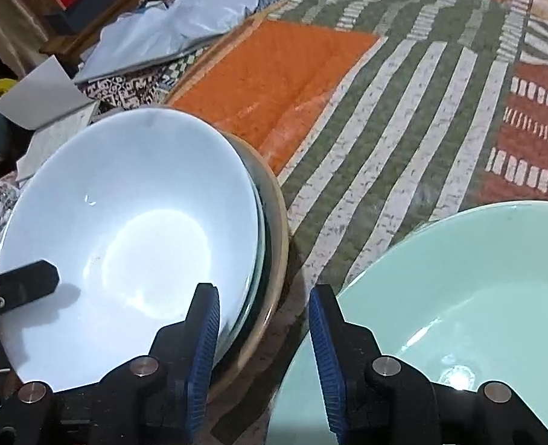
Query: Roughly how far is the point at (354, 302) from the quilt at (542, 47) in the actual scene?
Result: about 24 cm
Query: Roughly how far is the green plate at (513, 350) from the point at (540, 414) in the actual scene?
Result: about 3 cm
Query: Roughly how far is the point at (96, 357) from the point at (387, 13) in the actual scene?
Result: about 32 cm
